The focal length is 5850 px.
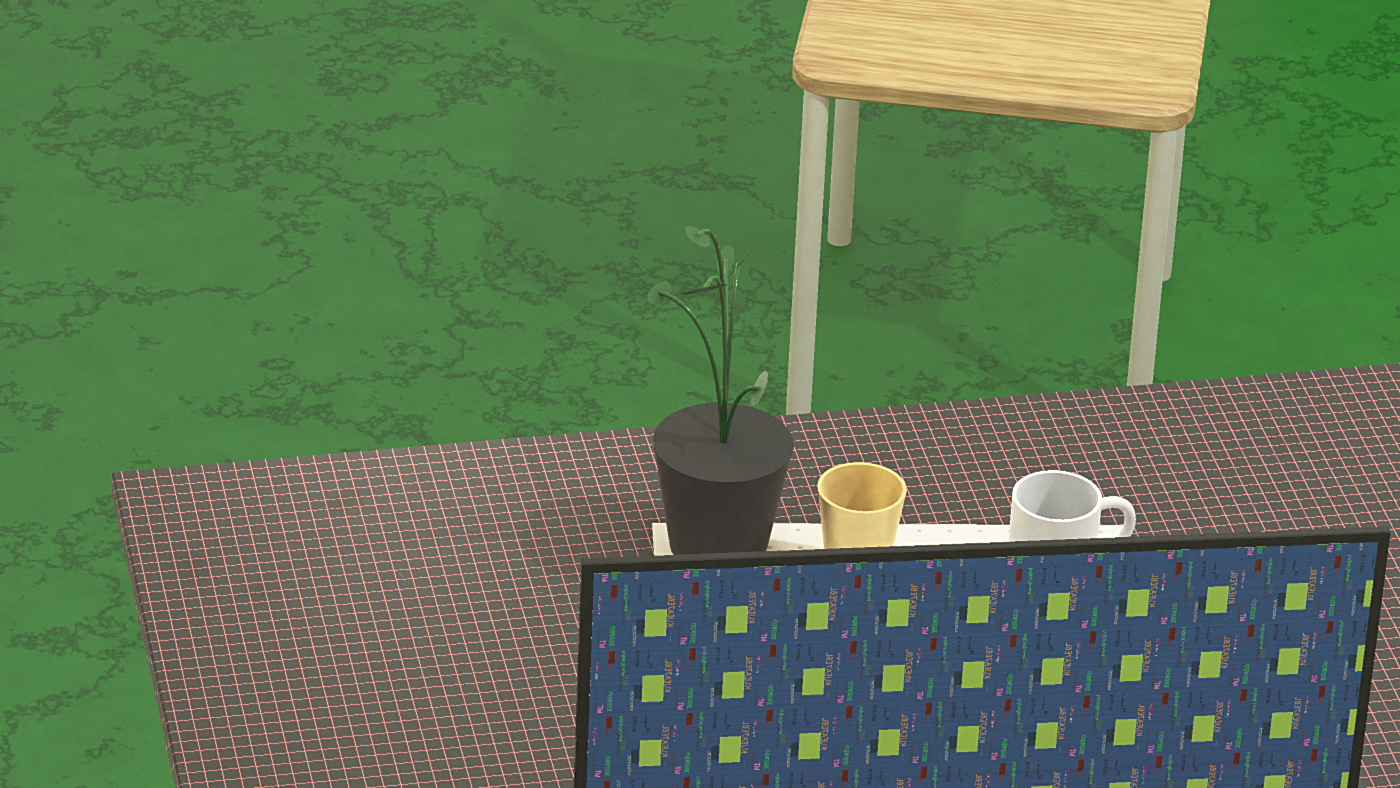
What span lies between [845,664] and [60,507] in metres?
2.153

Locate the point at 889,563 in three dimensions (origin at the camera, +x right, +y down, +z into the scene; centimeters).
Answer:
(14.1, 12.7, 436.6)

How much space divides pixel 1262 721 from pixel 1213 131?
2.736 meters

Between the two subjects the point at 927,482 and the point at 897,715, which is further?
the point at 927,482

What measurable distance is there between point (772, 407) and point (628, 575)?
7.505 feet

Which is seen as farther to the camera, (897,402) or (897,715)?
(897,402)

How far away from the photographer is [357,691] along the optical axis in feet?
16.418

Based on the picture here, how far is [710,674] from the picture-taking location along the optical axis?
4404 mm

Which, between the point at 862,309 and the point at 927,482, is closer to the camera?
the point at 927,482

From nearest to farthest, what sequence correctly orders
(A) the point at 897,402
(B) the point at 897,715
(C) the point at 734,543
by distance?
(B) the point at 897,715, (C) the point at 734,543, (A) the point at 897,402

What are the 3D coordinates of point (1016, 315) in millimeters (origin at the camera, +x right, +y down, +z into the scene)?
(368, -91, 6802)

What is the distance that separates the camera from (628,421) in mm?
6589

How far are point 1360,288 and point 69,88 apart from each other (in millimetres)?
1589

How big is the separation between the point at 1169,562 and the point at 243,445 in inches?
90.21

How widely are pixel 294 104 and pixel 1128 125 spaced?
1.260 metres

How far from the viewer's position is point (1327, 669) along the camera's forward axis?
4.473 metres

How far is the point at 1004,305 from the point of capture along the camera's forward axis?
22.370 ft

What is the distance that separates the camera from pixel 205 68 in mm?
7195

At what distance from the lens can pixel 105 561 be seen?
6326 mm

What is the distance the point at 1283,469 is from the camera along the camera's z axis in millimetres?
5338

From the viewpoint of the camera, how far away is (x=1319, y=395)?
5.441 metres

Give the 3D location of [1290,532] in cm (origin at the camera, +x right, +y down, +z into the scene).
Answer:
(44.4, 10.4, 440.1)

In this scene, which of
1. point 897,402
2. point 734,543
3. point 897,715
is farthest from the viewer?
point 897,402
